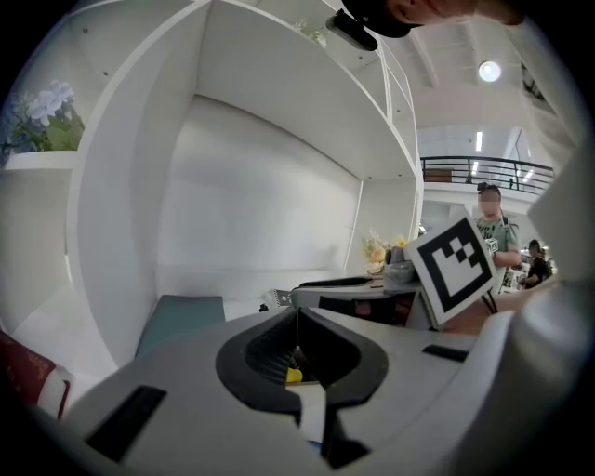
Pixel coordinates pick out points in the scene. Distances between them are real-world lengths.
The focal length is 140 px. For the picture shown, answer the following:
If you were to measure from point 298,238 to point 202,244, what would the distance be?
11.32 inches

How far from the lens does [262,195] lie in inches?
14.58

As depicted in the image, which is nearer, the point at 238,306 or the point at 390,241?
the point at 238,306

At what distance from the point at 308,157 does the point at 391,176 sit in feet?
1.124

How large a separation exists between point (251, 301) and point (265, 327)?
1.114ft

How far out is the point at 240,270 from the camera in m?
0.361

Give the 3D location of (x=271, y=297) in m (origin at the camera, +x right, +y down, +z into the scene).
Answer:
(-0.075, 0.171, 0.381)

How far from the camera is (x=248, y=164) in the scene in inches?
13.05

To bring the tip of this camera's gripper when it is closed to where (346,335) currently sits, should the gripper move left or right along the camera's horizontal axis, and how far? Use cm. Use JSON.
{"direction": "right", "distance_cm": 1.8}

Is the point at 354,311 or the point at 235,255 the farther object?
the point at 235,255

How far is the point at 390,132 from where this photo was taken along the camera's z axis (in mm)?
258

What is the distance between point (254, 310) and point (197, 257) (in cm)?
19.6

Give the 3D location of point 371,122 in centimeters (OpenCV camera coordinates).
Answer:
(17.2, -26.8, 24.8)

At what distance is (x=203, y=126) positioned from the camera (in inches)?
9.68

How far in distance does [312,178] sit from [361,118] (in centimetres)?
23.8

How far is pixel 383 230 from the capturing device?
0.514 m

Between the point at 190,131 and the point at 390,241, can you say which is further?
the point at 390,241

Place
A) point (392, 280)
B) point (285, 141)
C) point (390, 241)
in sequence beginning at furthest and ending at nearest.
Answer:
point (390, 241), point (285, 141), point (392, 280)

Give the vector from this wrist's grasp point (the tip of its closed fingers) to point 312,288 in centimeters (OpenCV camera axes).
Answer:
(0.9, 0.1, 3.5)

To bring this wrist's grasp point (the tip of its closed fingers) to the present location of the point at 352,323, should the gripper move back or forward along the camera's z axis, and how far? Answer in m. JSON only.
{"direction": "back", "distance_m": 0.036}

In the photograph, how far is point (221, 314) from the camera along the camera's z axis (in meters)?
0.259

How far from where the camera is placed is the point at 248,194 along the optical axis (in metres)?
0.349

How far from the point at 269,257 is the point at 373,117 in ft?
1.478

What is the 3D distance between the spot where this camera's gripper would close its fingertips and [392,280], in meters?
0.077

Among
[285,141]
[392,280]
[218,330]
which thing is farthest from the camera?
[285,141]

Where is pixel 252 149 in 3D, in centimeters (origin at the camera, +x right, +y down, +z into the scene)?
(-11.8, -23.5, 32.7)

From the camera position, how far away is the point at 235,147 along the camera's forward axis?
0.303m
